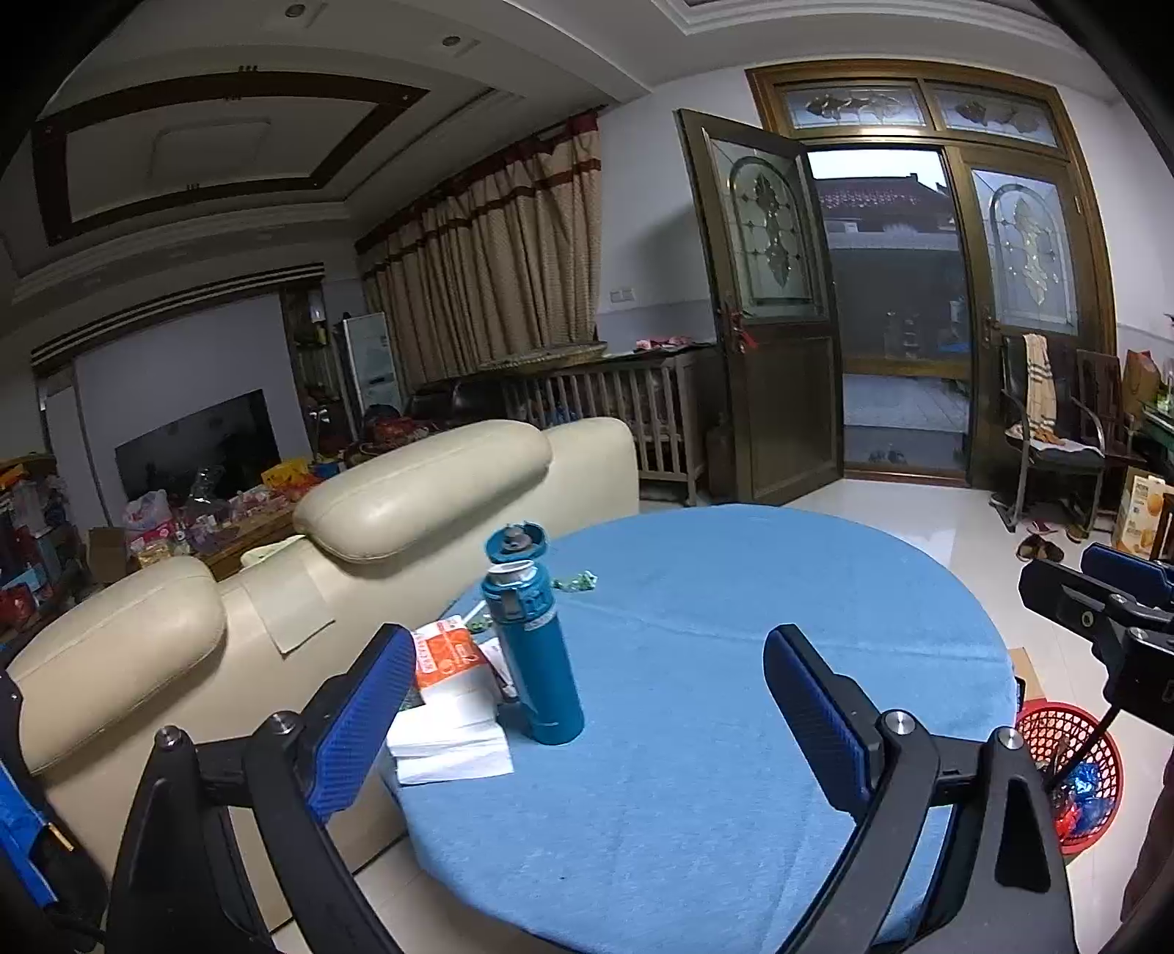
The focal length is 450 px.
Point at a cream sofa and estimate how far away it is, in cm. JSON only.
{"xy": [331, 558], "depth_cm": 61.1}
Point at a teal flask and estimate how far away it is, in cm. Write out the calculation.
Pixel: (536, 646)
Edge pixels: (499, 642), (561, 629)
Span in the image = sqrt((561 - 499)^2 + (642 - 629)^2) = 63 px
True span: about 6.0 cm
Depth = focal length * true span / span in the image = 450 * 6.0 / 63 = 42.9 cm
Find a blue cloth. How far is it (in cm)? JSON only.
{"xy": [734, 661], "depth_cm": 51.3}
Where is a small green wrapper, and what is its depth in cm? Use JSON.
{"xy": [577, 582], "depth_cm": 75.2}
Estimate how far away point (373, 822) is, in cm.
65.1
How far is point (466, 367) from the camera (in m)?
3.68
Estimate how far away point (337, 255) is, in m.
3.63
